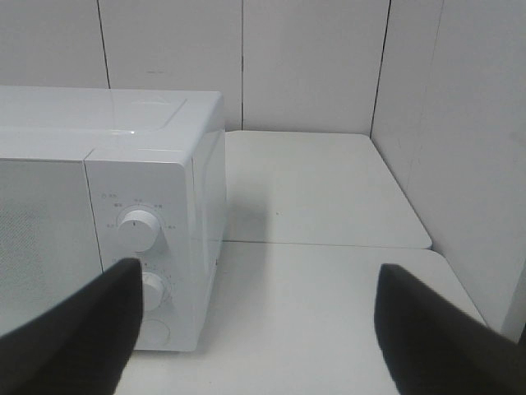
- Camera-to-large white round power knob at (140, 226) range?
A: 38.6 cm
B: 21.8 cm
- A
- For my lab report, what is the width of the large white round power knob at (140, 226)?
A: 0.9 cm
B: 1.8 cm
C: 3.5 cm
- C
